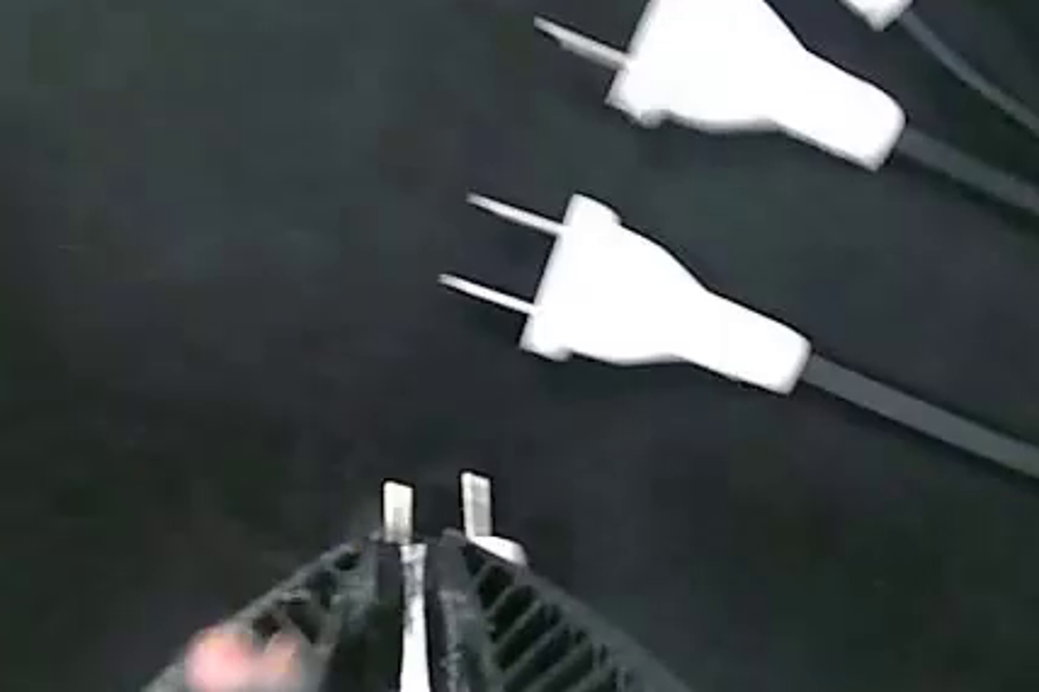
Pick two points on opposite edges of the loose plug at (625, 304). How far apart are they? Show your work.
True size ≈ 2.0 cm
Endpoints: (590, 358), (662, 249)
Size in the image = √((662 − 590)² + (358 − 249)²) = 131 px
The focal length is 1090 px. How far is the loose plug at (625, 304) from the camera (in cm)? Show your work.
Depth = focal length × true size / size in the image = 1090 × 2.0 / 131 = 16.6 cm
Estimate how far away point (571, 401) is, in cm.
17.0
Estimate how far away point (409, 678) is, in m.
0.13
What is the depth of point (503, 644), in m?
0.12
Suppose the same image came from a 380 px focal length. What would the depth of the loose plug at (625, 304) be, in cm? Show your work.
Depth = focal length × true size / size in the image = 380 × 2.0 / 131 = 5.8 cm
